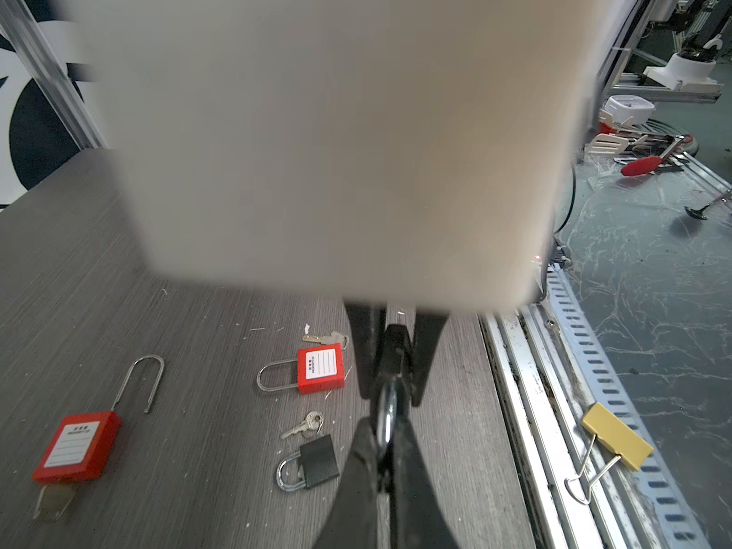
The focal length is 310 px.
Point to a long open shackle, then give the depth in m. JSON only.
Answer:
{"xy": [158, 378], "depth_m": 0.328}

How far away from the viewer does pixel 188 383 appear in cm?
32.9

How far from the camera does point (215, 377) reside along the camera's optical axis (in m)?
0.333

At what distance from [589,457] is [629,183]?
539 mm

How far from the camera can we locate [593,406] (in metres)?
0.291

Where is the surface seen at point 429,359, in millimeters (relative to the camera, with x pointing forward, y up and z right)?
(110, -28, 23)

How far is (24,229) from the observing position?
1.566 ft

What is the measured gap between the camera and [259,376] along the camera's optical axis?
0.330 m

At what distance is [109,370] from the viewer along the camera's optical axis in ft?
1.108

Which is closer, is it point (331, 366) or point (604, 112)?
point (331, 366)

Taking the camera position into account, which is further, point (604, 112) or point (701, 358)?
point (604, 112)

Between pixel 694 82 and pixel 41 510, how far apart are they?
5.059ft

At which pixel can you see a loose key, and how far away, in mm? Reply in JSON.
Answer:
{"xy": [305, 424], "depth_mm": 301}

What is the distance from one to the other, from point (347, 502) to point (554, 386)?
0.336m

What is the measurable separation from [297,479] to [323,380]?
7.8 cm

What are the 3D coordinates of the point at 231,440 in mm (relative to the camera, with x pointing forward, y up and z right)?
(294, -142, -122)

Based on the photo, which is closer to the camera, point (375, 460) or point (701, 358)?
point (375, 460)

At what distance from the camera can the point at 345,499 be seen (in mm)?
67

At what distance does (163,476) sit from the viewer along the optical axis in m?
0.277

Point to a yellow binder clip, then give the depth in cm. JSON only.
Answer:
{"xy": [616, 442], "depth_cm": 27.2}
